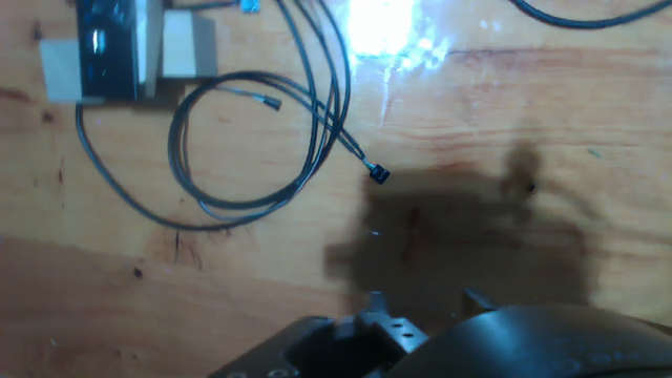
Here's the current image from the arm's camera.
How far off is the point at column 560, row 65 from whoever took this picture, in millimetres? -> Approximately 386 millimetres
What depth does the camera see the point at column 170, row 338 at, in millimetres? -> Approximately 464 millimetres
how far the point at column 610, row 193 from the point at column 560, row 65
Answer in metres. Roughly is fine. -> Approximately 0.12 metres
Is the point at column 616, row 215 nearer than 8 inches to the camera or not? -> No
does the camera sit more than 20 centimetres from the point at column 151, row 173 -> Yes
